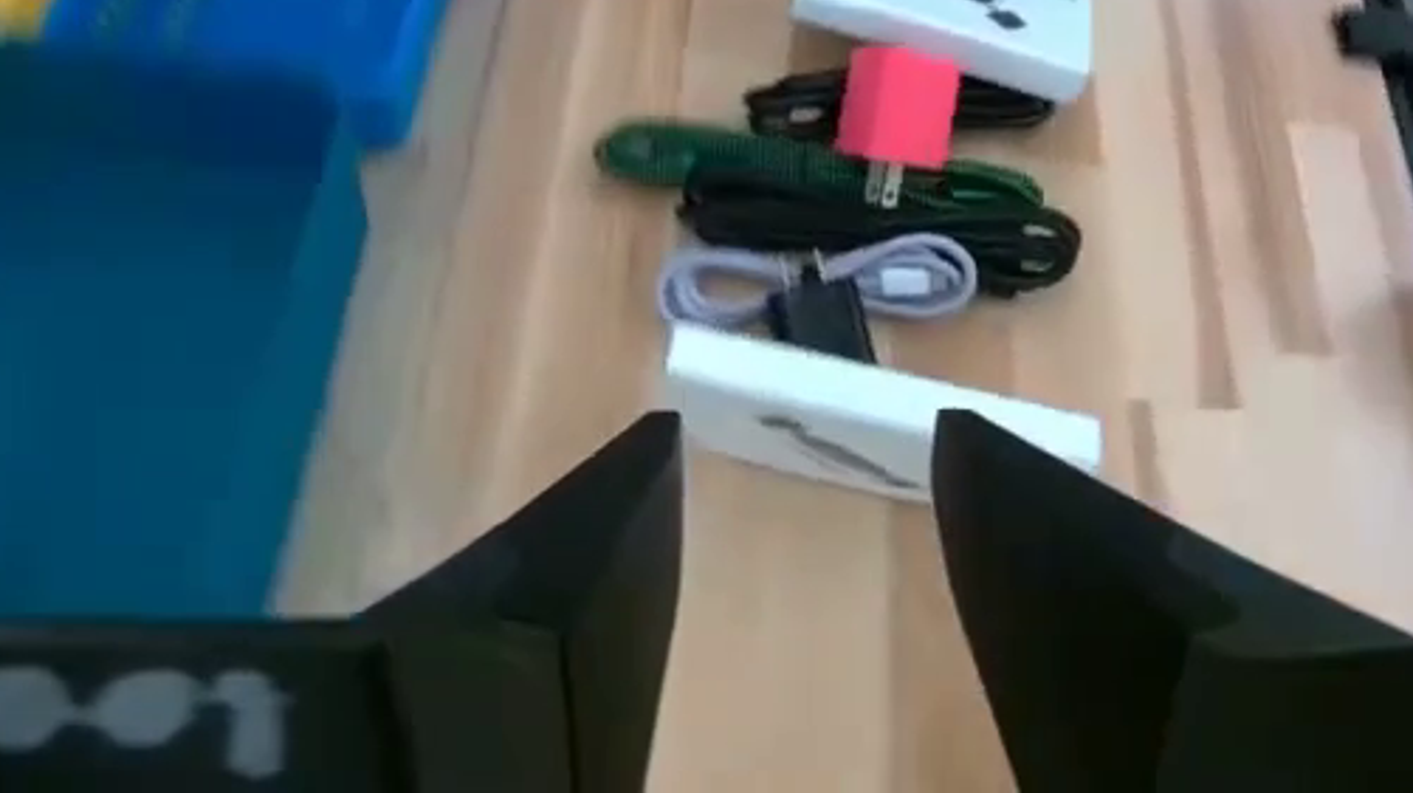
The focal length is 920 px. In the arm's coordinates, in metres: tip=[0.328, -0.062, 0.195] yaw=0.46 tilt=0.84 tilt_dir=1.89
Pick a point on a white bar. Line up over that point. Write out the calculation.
White bar: at (884, 433)
Going straight down, the gripper lands at: (669, 650)
Error right in the image ≈ 0.049 m
Error up in the image ≈ 0.046 m
Image right, in the arm's axes = (cos(yaw), sin(yaw)) = (cos(0.46), sin(0.46)) = (0.896, 0.444)
Image up, in the arm's axes = (-sin(yaw), cos(yaw)) = (-0.444, 0.896)
Move = error right × image right + error up × image up = 0.049 × (0.896, 0.444) + 0.046 × (-0.444, 0.896) = (0.023, 0.063) m
New position = tip + move = (0.328, -0.062) + (0.023, 0.063) = (0.351, 0.001) m
Distance to move = √(0.023² + 0.063²) = 0.067 m
Lined up before the move (within 0.02 m)? 0.067 ≥ 0.02, so no
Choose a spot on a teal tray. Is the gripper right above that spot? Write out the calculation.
Teal tray: at (69, 314)
Going straight down, the gripper lands at: (669, 650)
Error right in the image ≈ -0.206 m
Error up in the image ≈ 0.102 m
Image right, in the arm's axes = (cos(yaw), sin(yaw)) = (cos(0.46), sin(0.46)) = (0.896, 0.444)
Image up, in the arm's axes = (-sin(yaw), cos(yaw)) = (-0.444, 0.896)
Move = error right × image right + error up × image up = -0.206 × (0.896, 0.444) + 0.102 × (-0.444, 0.896) = (-0.230, 0.000) m
New position = tip + move = (0.328, -0.062) + (-0.230, 0.000) = (0.098, -0.062) m
Distance to move = √((-0.230)² + 0.000²) = 0.230 m
Lined up (within 0.02 m)? 0.230 ≥ 0.02, so no
